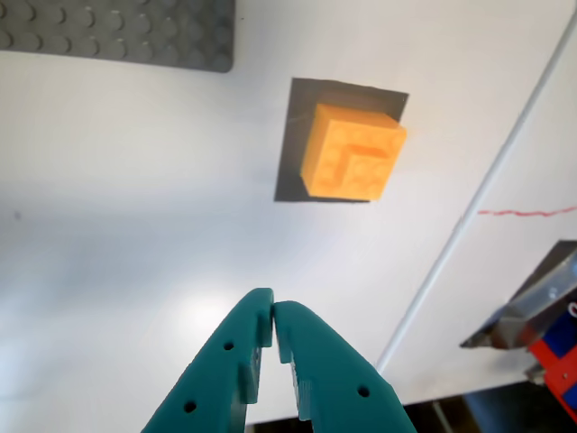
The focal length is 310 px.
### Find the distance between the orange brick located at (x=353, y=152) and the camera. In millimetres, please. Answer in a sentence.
The depth of the orange brick located at (x=353, y=152) is 109mm.

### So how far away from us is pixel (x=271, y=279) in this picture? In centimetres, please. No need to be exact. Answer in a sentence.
In camera coordinates, pixel (x=271, y=279) has a depth of 18cm.

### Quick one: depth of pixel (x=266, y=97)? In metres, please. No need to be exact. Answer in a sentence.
The z-distance from the camera to pixel (x=266, y=97) is 0.12m.

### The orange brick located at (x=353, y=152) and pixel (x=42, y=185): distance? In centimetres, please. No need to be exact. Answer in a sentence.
Taking depth into account, the orange brick located at (x=353, y=152) and pixel (x=42, y=185) are 12cm apart.

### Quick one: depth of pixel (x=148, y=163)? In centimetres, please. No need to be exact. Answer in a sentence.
From where the picture was taken, pixel (x=148, y=163) is about 12cm away.

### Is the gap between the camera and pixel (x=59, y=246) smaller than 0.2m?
Yes.

